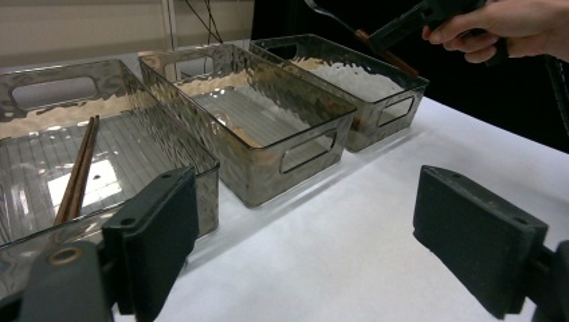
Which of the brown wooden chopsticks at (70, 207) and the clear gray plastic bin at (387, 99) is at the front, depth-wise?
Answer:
The brown wooden chopsticks
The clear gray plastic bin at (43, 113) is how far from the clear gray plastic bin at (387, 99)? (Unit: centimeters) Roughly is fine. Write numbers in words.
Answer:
Forty-three centimetres
